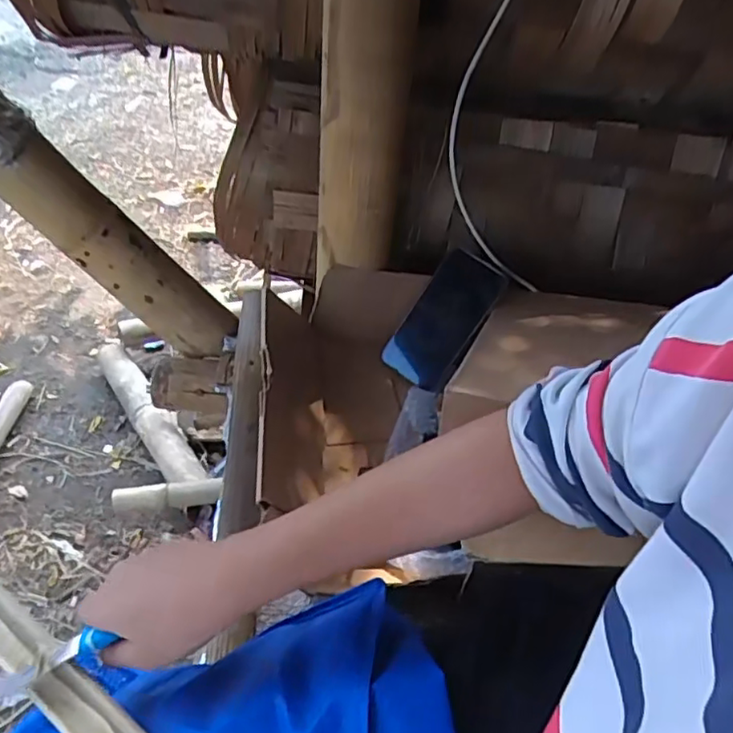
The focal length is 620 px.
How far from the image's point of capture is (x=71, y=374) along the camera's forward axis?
1553mm

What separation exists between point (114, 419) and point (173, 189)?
3.173ft

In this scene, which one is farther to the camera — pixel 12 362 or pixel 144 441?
pixel 12 362

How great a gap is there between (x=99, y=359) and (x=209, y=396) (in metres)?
0.999

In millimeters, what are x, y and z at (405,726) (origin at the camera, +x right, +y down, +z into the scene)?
(23, 211, 362)

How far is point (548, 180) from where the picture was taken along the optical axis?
30.30 inches

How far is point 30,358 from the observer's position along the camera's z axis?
5.168ft

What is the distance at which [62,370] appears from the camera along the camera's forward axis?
5.125 ft

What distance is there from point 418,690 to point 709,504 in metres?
0.208

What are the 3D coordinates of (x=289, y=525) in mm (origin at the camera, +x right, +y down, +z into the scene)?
(-49, 102, 398)

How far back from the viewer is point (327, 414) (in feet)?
2.188

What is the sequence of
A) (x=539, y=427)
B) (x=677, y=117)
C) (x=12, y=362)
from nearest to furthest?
(x=539, y=427), (x=677, y=117), (x=12, y=362)

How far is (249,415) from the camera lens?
65.8 cm

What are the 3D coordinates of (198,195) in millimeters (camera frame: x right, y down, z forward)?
(-567, -578, 2086)

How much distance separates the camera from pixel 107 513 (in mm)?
1297

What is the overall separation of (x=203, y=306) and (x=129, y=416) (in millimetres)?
828

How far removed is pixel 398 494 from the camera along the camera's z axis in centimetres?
40.4

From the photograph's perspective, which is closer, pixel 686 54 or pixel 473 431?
pixel 473 431

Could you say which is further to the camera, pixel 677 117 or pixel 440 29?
pixel 677 117

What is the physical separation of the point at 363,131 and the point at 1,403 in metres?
1.226

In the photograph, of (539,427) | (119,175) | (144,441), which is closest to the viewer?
(539,427)

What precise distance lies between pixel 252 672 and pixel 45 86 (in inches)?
101.21

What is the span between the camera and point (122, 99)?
7.599 ft
